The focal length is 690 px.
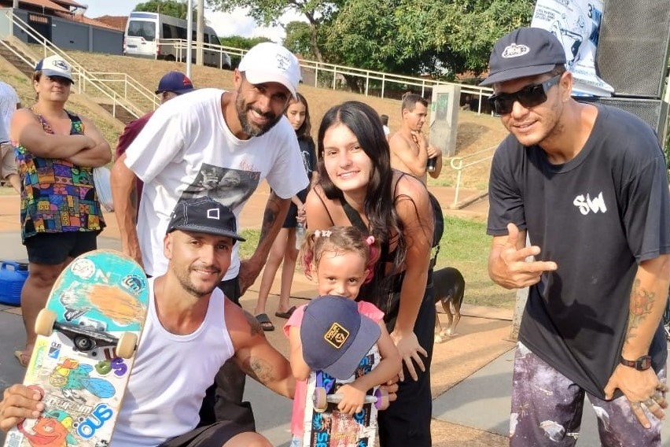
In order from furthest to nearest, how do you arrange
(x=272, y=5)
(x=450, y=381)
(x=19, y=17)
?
(x=272, y=5) → (x=19, y=17) → (x=450, y=381)

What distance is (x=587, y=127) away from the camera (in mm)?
2375

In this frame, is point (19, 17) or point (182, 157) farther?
point (19, 17)

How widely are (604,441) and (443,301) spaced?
2811mm

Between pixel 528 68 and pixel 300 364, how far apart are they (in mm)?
1264

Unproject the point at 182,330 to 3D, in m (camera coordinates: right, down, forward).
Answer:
(-0.56, 0.39, 2.51)

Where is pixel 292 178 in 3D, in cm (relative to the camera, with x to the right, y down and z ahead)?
(-22, -24, 361)

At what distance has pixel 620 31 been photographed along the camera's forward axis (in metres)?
5.06

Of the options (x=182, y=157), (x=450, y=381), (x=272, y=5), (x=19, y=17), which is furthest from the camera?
(x=272, y=5)

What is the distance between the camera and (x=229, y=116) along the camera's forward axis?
3117 millimetres

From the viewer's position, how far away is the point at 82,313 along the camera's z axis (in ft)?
7.81

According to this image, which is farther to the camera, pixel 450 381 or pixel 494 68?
pixel 450 381

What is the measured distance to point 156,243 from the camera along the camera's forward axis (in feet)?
10.2

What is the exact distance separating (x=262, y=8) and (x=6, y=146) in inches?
1132

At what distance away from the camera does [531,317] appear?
274 cm

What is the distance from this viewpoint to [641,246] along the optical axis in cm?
228

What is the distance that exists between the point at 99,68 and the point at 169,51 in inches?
247

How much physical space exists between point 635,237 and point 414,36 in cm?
2793

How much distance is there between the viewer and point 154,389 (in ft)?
8.08

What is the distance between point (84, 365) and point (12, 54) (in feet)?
69.9

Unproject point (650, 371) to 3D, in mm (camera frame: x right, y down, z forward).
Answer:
(1099, 516, 2385)

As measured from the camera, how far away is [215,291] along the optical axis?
268cm

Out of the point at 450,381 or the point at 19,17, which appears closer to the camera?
the point at 450,381
